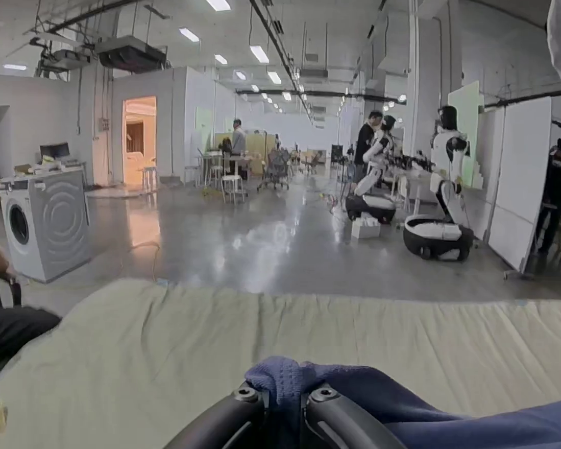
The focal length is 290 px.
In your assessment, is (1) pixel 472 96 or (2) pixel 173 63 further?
(2) pixel 173 63

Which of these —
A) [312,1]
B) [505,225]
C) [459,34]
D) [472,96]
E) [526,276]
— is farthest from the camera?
[312,1]

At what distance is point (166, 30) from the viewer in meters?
5.86

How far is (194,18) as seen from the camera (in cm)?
576.3

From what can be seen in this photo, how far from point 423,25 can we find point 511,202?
4426mm

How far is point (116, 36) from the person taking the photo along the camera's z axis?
530.9 centimetres

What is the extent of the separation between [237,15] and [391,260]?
6416mm

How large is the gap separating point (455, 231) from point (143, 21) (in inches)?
295.52

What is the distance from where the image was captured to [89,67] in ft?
17.96

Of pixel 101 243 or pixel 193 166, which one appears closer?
pixel 101 243

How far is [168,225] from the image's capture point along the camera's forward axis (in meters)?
3.66

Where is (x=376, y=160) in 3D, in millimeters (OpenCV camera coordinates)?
(1266, -869, 3685)

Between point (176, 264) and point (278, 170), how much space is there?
428.5 cm

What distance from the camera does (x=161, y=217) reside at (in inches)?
158.39

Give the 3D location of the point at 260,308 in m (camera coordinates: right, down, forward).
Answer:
(-0.063, 0.256, 0.865)

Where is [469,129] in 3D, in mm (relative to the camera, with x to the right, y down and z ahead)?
(2518, -1327, 3257)

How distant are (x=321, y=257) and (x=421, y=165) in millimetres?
1281

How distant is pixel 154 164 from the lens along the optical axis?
667.0cm

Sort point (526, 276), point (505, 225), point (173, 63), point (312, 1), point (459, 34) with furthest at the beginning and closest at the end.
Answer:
point (173, 63) → point (312, 1) → point (459, 34) → point (505, 225) → point (526, 276)

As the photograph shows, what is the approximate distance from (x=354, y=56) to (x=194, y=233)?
6.46m

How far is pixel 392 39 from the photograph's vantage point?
5.75m

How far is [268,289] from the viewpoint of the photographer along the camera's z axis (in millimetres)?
2110
